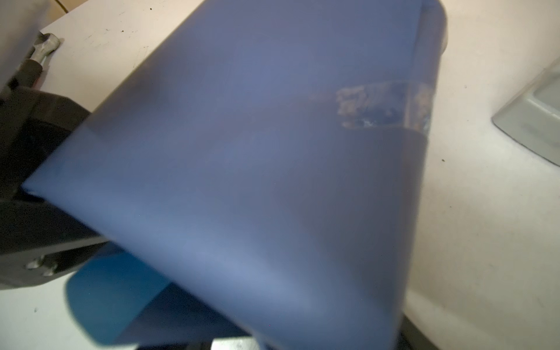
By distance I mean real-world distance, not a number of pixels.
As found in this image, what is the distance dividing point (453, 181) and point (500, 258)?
4.5cm

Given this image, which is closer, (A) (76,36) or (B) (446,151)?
(B) (446,151)

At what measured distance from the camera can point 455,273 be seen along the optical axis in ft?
0.365

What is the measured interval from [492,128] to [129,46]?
1.446 ft

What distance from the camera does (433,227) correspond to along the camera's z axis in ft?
0.402

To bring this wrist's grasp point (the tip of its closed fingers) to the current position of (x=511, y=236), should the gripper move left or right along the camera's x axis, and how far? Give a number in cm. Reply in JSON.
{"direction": "right", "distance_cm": 13.2}

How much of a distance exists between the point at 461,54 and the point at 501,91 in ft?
0.161

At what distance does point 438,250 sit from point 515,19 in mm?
240

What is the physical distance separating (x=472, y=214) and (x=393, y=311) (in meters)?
0.103

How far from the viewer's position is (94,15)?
383 millimetres

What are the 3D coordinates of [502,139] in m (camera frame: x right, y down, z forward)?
(0.155, -0.021, 0.139)

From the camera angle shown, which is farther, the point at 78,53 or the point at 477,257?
the point at 78,53

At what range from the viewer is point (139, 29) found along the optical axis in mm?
320

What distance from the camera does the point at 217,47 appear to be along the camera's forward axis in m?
0.092

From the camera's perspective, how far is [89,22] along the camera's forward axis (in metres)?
0.372

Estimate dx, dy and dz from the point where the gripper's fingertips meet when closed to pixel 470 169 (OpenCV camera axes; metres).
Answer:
(0.127, -0.052, 0.038)

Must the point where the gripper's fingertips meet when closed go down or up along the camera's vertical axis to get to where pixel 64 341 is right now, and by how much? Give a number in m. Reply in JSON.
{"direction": "down", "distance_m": 0.053}

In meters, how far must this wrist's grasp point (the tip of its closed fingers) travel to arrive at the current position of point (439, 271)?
0.090

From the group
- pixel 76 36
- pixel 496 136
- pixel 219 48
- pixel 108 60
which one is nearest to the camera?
pixel 219 48

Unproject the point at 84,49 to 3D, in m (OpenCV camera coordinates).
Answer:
(-0.326, -0.186, 0.320)

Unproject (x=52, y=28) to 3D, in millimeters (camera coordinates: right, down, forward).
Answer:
(-452, -260, 383)

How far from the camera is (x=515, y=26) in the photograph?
0.616 ft

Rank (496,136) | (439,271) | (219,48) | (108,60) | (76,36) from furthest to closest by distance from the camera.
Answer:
(76,36), (108,60), (496,136), (439,271), (219,48)

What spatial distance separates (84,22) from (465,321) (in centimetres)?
64.7

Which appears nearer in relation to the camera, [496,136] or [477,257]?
[477,257]

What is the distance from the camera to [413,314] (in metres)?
0.107

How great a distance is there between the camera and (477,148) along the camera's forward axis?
139mm
